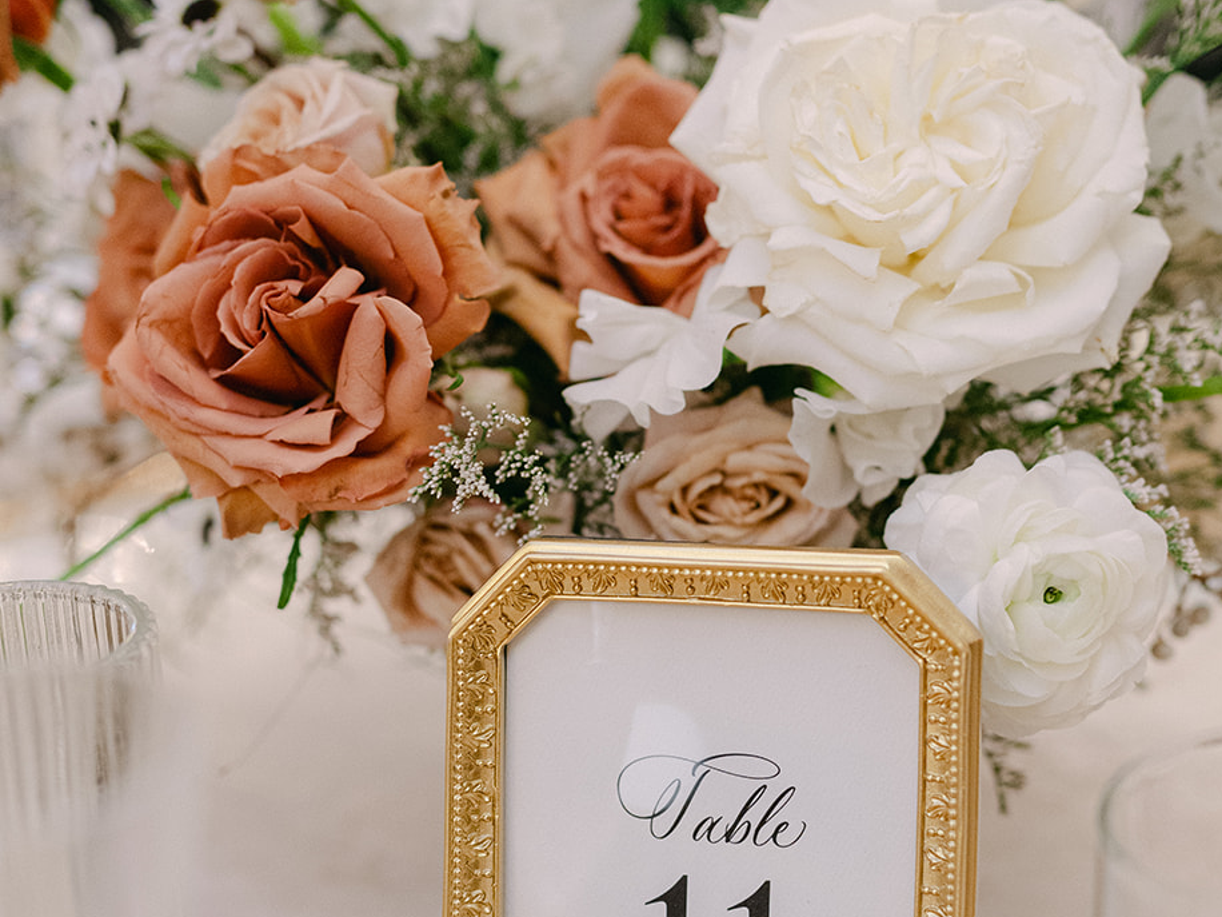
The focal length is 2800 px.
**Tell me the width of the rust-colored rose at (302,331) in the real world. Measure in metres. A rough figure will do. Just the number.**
0.09

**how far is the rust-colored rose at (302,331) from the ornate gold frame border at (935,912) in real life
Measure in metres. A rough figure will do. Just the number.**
0.19

